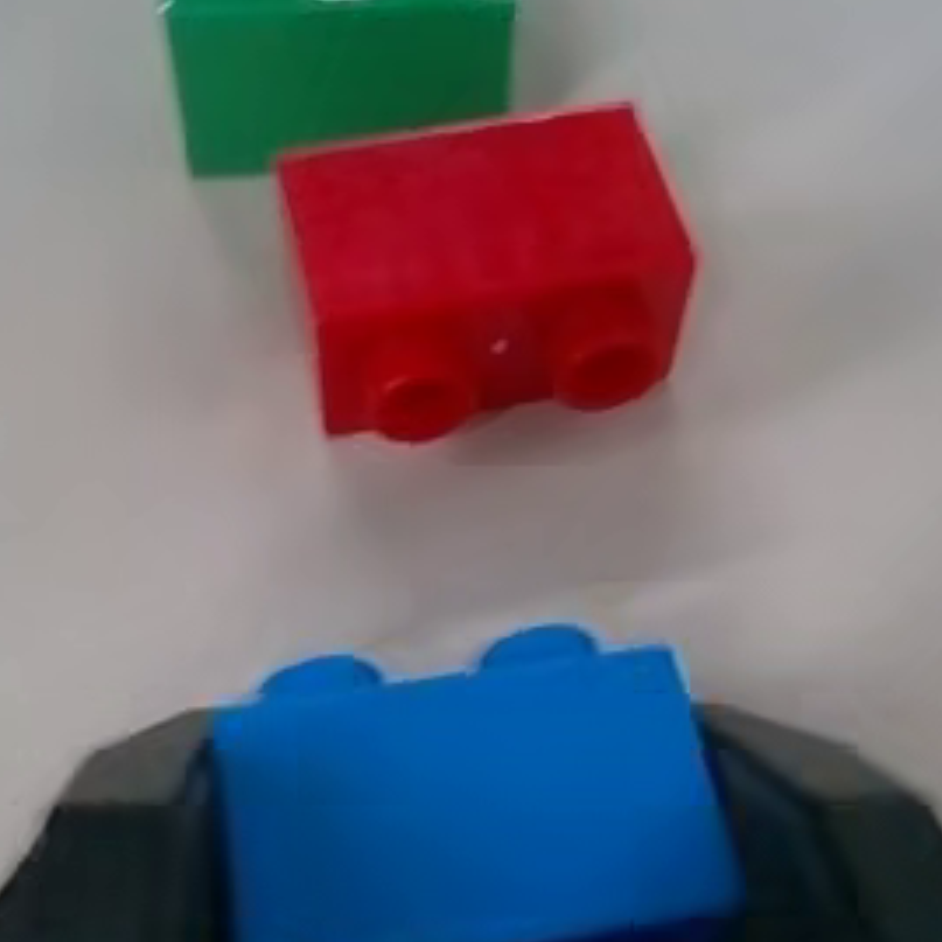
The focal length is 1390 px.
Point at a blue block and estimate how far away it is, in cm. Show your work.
Position in the image: (478, 828)
Edge pixels: (224, 863), (711, 782)
Size in the image = √((711 - 224)² + (863 - 782)²) = 494 px
True size ≈ 3.0 cm
Depth = focal length · true size / size in the image = 1390 · 3.0 / 494 = 8.4 cm
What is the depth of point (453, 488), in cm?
12.4
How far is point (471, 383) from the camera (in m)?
0.12
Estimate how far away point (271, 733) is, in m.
0.09
